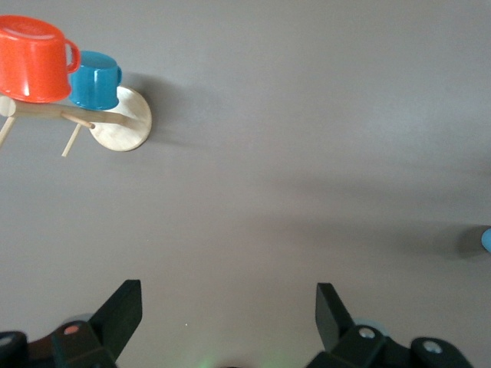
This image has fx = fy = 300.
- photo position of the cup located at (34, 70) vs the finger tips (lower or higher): higher
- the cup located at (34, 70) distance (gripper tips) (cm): 33.6
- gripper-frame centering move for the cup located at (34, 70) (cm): 22.5 to the left / 17.6 up
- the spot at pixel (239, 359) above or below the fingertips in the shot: below
